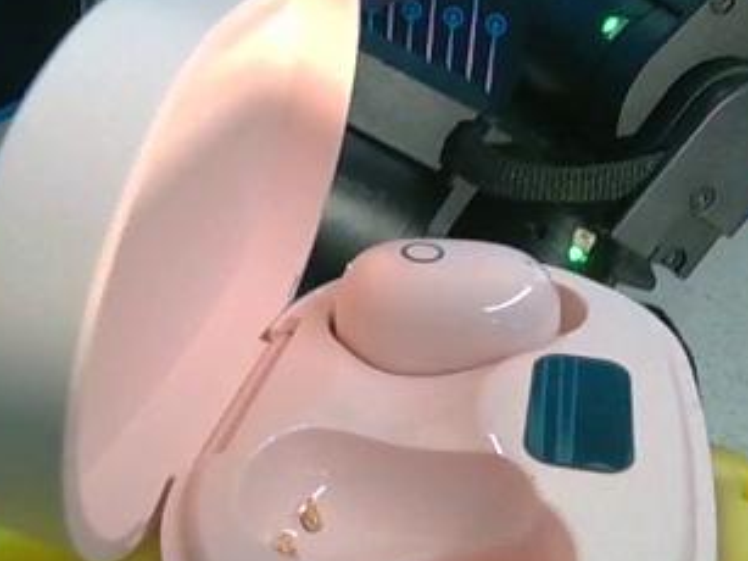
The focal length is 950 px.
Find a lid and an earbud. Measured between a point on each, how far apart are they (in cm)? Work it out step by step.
Lid: at (166, 247), depth ~ 7.9 cm
Earbud: at (451, 306), depth ~ 8.5 cm
Difference across the image ~ 2.4 cm
Depth difference = 8.5 - 7.9 = 0.6 cm
Distance = sqrt(difference across the image**2 + depth difference**2) = sqrt(2.4**2 + 0.6**2) = 2.5 cm
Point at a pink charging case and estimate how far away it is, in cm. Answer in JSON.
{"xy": [459, 557], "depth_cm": 6.8}
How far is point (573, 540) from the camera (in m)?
0.063
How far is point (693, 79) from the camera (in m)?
0.226
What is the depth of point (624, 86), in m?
0.229
